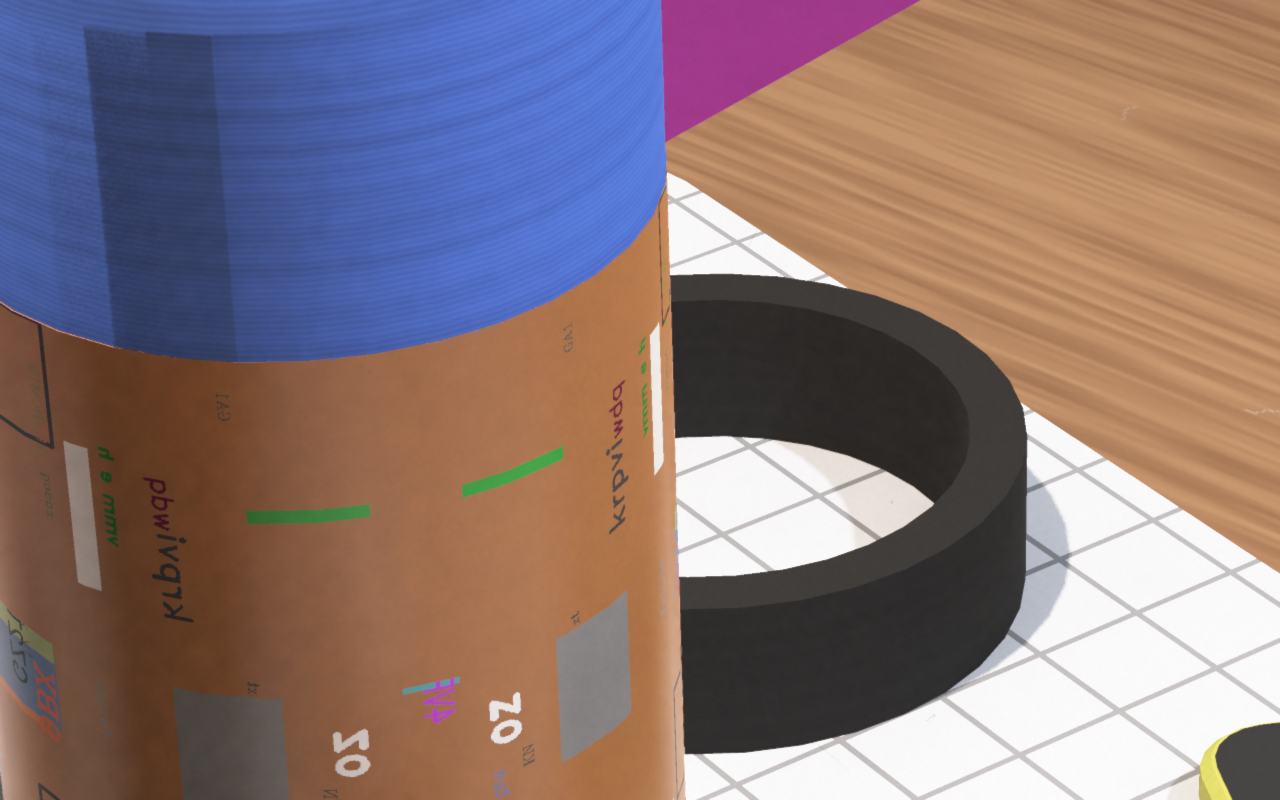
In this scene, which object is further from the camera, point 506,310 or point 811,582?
point 811,582

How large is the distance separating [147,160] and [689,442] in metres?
0.29

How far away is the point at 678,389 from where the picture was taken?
2.470ft

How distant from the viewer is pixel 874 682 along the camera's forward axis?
2.252 ft

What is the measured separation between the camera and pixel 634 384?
20.09 inches

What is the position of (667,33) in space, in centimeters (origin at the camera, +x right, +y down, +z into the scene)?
(1.6, -20.9, 283.8)

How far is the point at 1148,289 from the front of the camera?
793 mm

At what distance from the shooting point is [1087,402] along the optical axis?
0.76 metres

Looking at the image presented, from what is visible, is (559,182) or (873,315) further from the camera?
(873,315)

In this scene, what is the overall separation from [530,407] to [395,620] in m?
0.03

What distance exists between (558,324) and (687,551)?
0.778ft

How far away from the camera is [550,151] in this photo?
485 mm

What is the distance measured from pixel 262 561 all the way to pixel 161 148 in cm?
4.7

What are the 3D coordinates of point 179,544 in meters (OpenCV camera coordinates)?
(-0.046, 0.014, 0.497)

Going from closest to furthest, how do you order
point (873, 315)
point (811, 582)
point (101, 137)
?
point (101, 137), point (811, 582), point (873, 315)

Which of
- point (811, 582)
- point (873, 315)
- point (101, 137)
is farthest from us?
point (873, 315)

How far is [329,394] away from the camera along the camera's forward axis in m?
0.49

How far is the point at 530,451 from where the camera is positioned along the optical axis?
499 millimetres

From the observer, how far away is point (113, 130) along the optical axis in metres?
0.47

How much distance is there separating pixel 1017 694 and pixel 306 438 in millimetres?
227

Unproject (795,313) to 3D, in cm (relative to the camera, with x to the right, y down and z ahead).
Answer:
(2.3, -1.3, 74.3)
